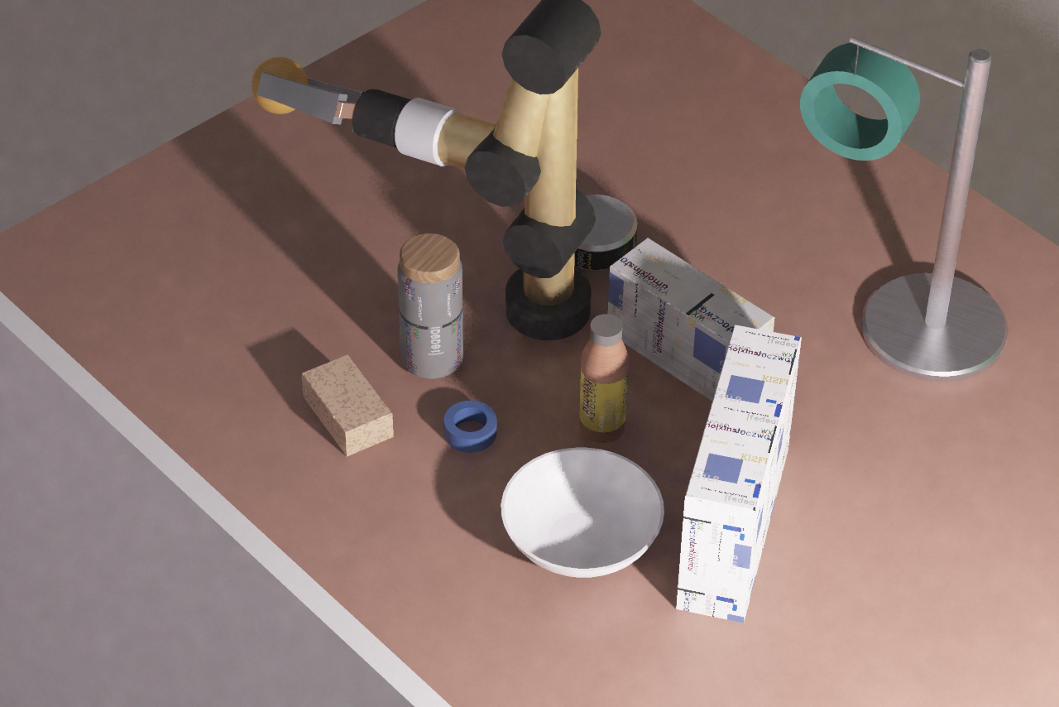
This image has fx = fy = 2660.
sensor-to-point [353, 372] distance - 2.6 m.
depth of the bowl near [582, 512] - 2.5 m.
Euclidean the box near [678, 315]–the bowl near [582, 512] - 0.2 m.
